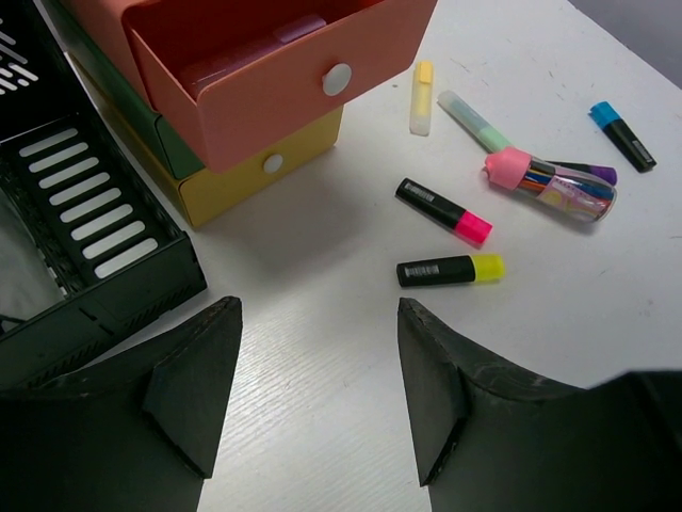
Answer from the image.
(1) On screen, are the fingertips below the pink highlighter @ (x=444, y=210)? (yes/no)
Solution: yes
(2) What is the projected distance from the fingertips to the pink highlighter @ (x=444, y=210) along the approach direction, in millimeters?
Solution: about 232 millimeters
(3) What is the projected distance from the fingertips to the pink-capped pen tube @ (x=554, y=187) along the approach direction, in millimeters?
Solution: about 256 millimeters
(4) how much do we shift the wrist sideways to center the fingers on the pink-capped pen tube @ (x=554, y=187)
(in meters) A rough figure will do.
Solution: 0.24 meters right
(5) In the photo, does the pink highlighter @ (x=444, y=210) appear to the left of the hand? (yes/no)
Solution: no
